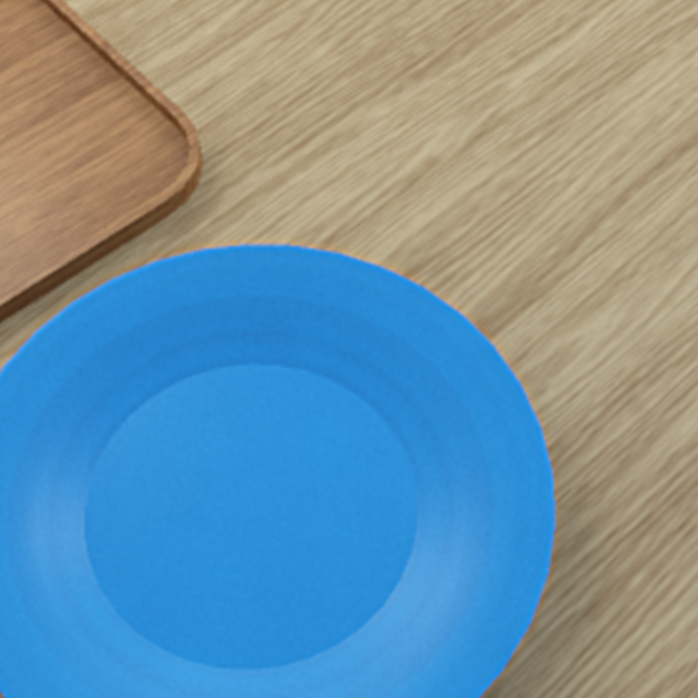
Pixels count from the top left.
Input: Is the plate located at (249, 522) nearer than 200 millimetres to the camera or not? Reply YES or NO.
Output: NO
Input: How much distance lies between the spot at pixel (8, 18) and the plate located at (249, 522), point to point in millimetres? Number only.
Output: 304
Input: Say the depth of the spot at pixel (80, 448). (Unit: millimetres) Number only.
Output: 404
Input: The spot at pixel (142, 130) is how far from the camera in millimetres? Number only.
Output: 498
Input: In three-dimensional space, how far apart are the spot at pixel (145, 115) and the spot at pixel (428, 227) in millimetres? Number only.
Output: 143
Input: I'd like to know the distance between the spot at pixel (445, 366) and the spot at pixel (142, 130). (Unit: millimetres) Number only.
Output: 189
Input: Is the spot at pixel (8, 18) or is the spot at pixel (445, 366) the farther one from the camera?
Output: spot at pixel (8, 18)
